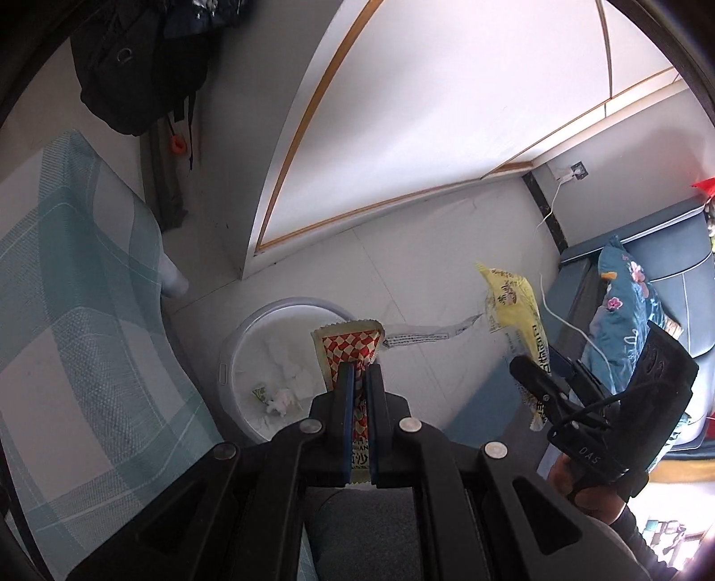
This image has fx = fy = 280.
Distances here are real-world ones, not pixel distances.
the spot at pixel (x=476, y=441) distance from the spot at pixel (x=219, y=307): 0.633 m
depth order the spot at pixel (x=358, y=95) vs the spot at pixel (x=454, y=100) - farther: the spot at pixel (x=454, y=100)
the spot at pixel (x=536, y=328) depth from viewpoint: 0.169 m
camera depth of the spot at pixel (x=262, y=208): 0.283 m
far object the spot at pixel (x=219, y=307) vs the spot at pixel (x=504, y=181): the spot at pixel (x=504, y=181)
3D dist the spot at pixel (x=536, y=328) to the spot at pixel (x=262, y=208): 0.290 m
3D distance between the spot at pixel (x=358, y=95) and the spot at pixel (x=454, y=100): 0.141 m
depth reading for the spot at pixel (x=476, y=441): 0.545 m
